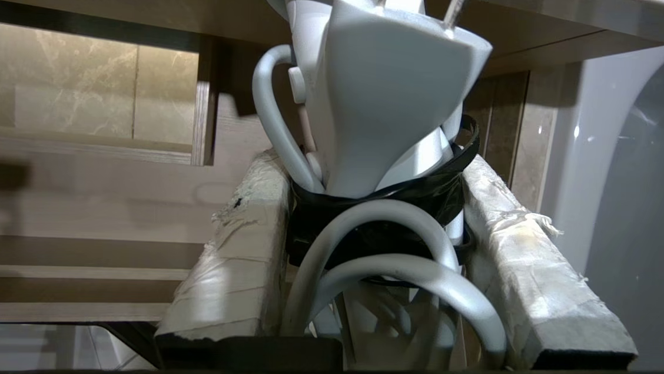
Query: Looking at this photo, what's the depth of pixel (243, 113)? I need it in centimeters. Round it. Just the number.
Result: 69
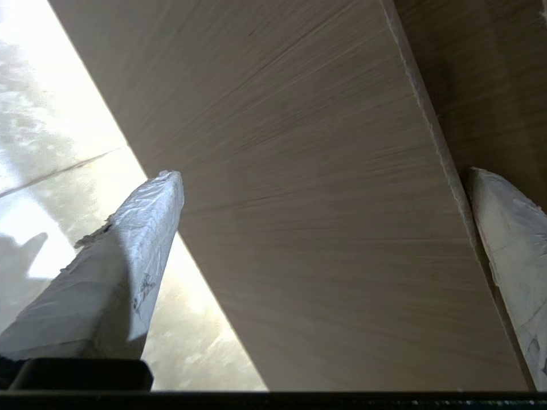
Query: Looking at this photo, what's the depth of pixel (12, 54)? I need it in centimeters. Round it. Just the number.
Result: 44
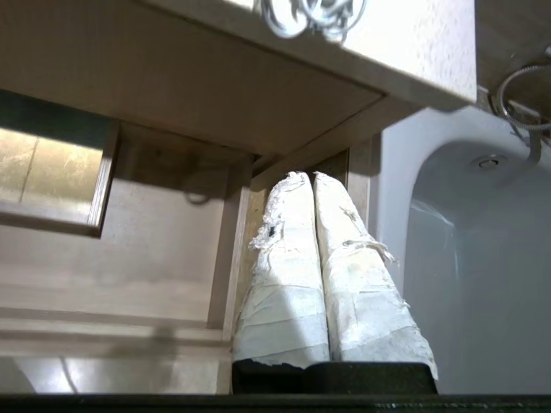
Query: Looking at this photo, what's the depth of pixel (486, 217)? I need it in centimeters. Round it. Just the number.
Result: 109
